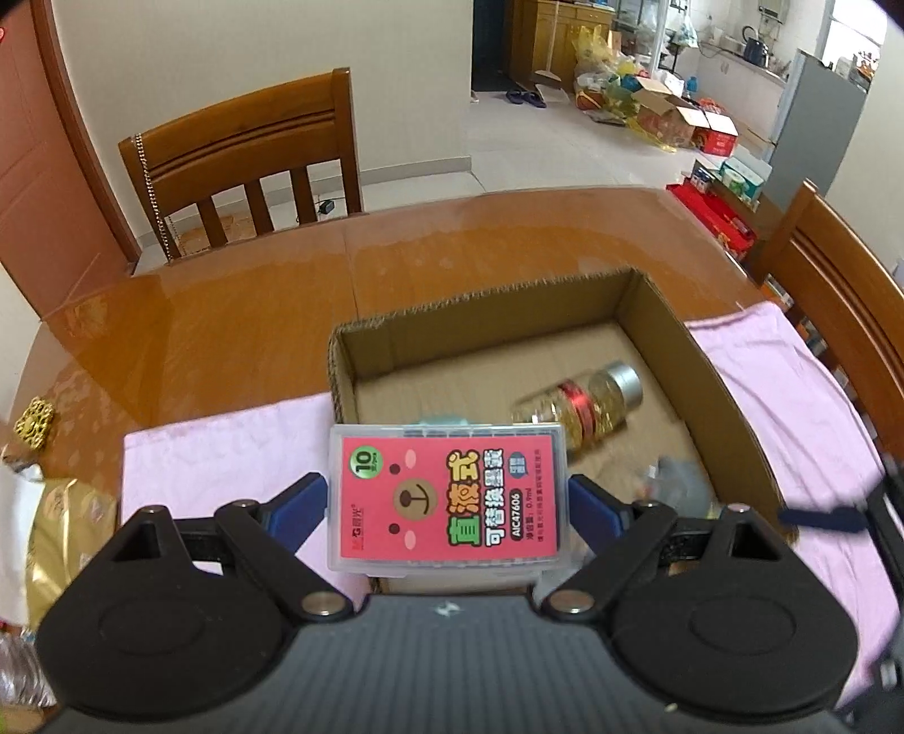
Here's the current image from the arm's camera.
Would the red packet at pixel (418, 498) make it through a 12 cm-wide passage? yes
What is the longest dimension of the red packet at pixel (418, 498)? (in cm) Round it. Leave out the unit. 8
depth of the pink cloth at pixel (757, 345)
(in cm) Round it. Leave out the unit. 36
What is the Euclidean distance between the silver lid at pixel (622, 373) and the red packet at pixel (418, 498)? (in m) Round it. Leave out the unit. 0.20
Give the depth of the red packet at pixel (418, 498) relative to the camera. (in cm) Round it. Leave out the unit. 14
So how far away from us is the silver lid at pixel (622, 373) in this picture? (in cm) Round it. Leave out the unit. 28
